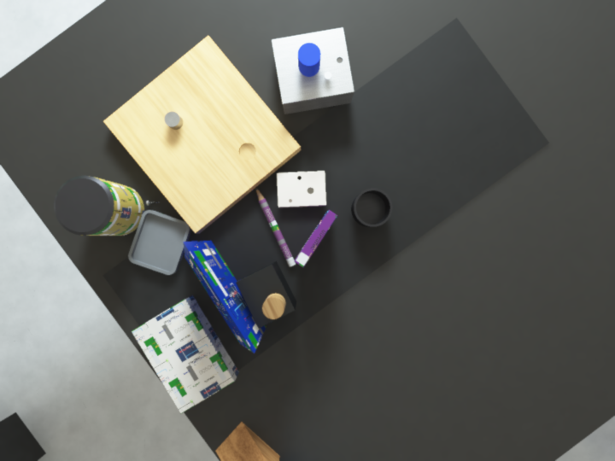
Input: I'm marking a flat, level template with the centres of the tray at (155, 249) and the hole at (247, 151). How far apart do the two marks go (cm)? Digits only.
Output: 18
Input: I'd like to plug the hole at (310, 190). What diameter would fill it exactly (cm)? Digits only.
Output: 1
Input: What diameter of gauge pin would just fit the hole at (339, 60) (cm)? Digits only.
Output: 1
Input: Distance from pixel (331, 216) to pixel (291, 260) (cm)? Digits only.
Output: 13
